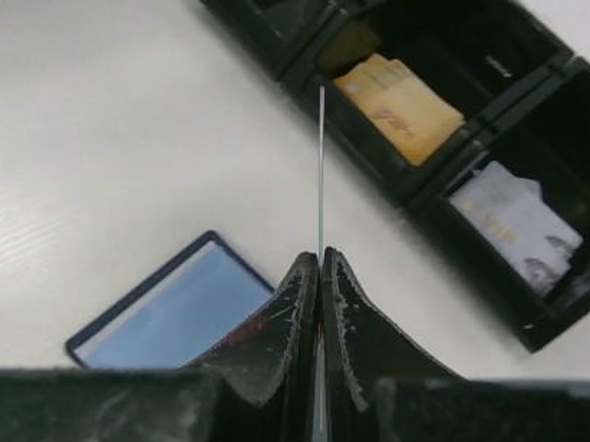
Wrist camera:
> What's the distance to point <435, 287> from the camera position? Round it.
It's 37 cm away.
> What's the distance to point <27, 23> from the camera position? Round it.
It's 40 cm away.
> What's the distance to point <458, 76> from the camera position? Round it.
It's 46 cm away.
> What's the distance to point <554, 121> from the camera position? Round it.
It's 43 cm away.
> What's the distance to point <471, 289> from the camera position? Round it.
It's 38 cm away.
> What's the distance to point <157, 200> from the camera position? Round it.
It's 36 cm away.
